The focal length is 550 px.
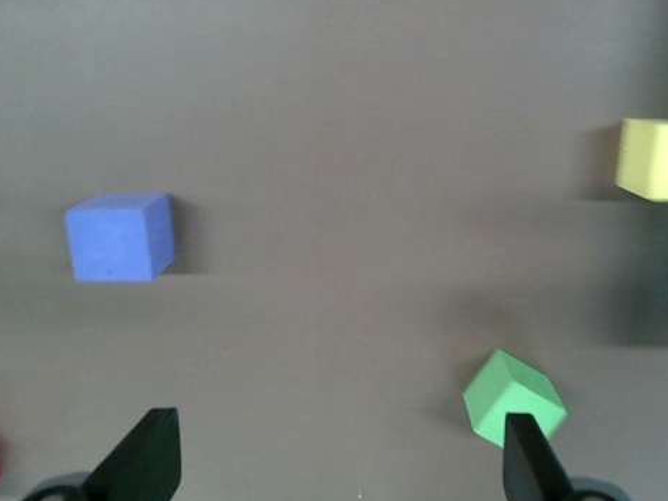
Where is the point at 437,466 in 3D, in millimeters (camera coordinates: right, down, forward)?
(107, 221, 568)

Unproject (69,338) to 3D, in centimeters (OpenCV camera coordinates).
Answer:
(-24.9, 8.3, 54.9)

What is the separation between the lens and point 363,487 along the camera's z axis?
58.1cm

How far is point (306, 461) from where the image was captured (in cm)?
57.6

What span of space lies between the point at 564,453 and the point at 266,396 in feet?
1.012

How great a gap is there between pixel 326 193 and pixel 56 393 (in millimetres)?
333

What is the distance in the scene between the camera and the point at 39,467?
596 mm

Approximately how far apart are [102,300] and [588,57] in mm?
485

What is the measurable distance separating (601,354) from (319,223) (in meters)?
0.301

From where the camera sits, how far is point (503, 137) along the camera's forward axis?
18.27 inches

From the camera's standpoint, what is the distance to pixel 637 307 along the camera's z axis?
1.648ft

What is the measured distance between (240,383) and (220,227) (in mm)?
157

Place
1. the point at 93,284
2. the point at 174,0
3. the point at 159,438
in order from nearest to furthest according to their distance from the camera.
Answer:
1. the point at 159,438
2. the point at 174,0
3. the point at 93,284

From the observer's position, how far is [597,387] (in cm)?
53.0

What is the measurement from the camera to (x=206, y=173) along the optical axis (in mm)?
491

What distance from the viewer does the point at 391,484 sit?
22.77 inches

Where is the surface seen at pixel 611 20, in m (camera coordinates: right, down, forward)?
(0.230, -0.191, 0.428)

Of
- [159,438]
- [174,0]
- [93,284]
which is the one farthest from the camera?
[93,284]

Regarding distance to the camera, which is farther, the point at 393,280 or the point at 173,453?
the point at 393,280

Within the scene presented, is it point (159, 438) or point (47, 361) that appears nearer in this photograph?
point (159, 438)

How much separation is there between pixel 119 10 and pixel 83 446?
41.9cm

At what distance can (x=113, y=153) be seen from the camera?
1.613 feet

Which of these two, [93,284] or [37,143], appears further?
[93,284]
